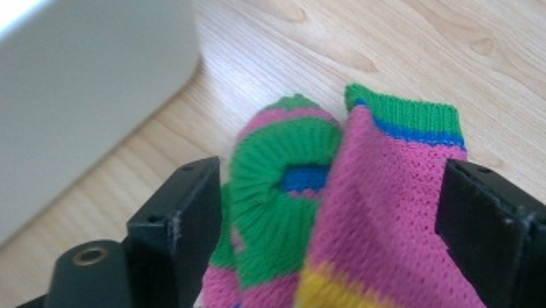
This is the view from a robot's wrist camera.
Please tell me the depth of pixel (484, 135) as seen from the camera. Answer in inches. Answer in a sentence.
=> Along the camera's viewing axis, pixel (484, 135) is 7.3 in out.
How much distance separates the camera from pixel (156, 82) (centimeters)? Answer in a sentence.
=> Along the camera's viewing axis, pixel (156, 82) is 16.4 cm out.
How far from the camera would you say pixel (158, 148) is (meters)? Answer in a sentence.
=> Pixel (158, 148) is at a depth of 0.177 m.
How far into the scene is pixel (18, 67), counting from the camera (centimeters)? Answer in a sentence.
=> The camera sees pixel (18, 67) at a depth of 10.5 cm.
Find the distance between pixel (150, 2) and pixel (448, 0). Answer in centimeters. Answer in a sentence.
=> Pixel (150, 2) and pixel (448, 0) sit about 18.0 cm from each other.
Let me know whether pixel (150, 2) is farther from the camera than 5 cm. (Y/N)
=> Y
